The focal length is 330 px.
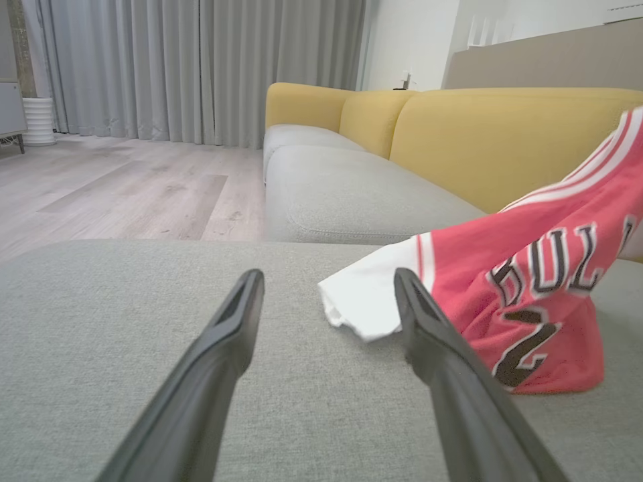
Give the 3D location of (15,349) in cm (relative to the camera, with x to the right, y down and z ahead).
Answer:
(-22.0, 7.8, 22.5)

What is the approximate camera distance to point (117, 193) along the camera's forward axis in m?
1.739

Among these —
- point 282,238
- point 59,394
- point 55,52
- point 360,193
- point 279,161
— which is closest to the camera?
point 59,394

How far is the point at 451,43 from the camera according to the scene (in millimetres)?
1714

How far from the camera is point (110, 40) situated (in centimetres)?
301.9

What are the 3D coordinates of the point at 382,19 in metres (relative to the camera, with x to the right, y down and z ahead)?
(0.513, -1.876, 2.787)

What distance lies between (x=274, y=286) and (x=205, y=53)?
11.701 ft

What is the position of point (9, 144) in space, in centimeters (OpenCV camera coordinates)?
(-241.5, -75.1, 248.6)

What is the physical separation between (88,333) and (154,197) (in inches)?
66.08

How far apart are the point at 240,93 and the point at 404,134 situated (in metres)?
2.415

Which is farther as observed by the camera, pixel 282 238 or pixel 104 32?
pixel 104 32

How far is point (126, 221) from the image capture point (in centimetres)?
140.4

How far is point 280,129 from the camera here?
2.307 metres

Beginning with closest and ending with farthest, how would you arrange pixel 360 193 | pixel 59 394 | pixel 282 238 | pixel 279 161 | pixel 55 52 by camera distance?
pixel 59 394 < pixel 282 238 < pixel 360 193 < pixel 279 161 < pixel 55 52

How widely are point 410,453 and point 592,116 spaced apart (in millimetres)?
793

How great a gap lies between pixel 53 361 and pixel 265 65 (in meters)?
3.623

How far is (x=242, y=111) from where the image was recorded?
344.9cm

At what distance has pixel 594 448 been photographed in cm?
19.6

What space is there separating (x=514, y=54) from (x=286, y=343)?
1.531m

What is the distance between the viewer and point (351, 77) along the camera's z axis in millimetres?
3495

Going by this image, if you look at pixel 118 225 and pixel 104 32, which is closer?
pixel 118 225

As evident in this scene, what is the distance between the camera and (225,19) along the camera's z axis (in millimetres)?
3112

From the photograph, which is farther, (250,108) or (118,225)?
(250,108)
